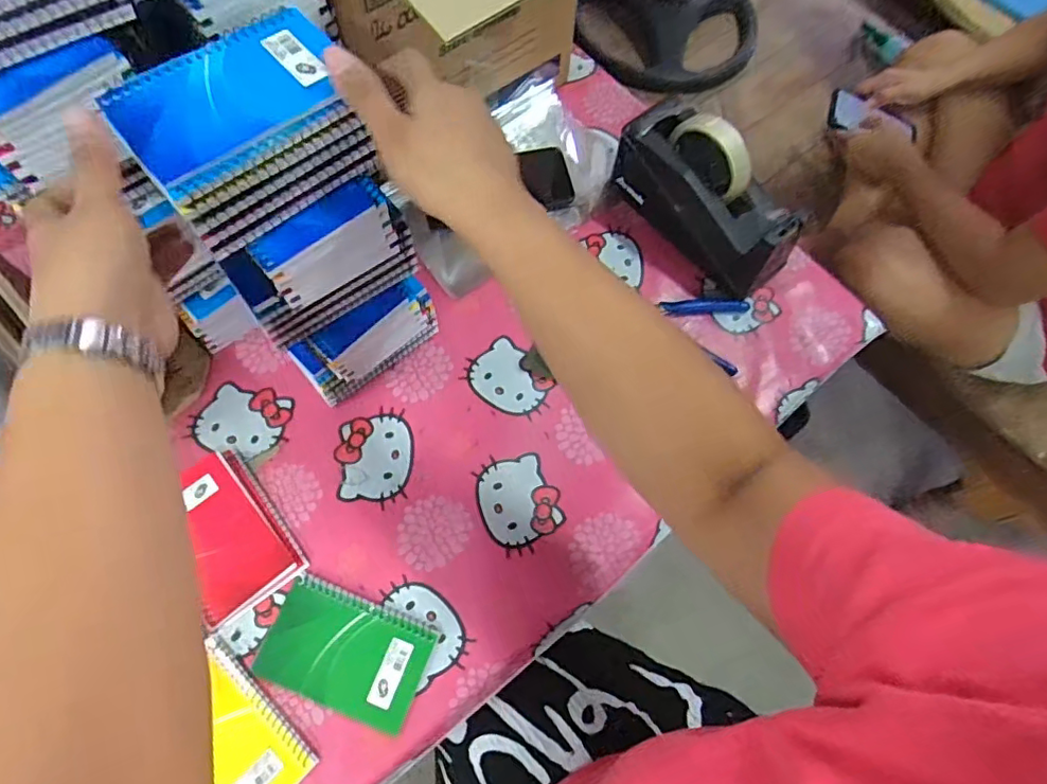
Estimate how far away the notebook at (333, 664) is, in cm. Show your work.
Opposite edges: (272, 624), (419, 687)
Physical size ≈ 13.3 cm
Size in the image = sqrt((419 - 272)^2 + (687 - 624)^2) = 160 px
Focal length ≈ 600 px
Distance = focal length * physical size / size in the image = 600 * 13.3 / 160 = 49.9 cm
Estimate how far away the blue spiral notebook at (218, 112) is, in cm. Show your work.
Opposite edges: (129, 152), (325, 33)
Physical size ≈ 13.4 cm
Size in the image = sqrt((325 - 129)^2 + (152 - 33)^2) = 229 px
Distance = focal length * physical size / size in the image = 600 * 13.4 / 229 = 35.1 cm
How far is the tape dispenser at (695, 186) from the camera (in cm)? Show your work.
Opposite edges: (634, 119), (782, 267)
Physical size ≈ 21.4 cm
Size in the image = sqrt((782 - 634)^2 + (267 - 119)^2) = 209 px
Distance = focal length * physical size / size in the image = 600 * 21.4 / 209 = 61.4 cm
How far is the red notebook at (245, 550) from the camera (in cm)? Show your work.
Opposite edges: (183, 472), (263, 598)
Physical size ≈ 13.1 cm
Size in the image = sqrt((263 - 183)^2 + (598 - 472)^2) = 149 px
Distance = focal length * physical size / size in the image = 600 * 13.1 / 149 = 52.8 cm
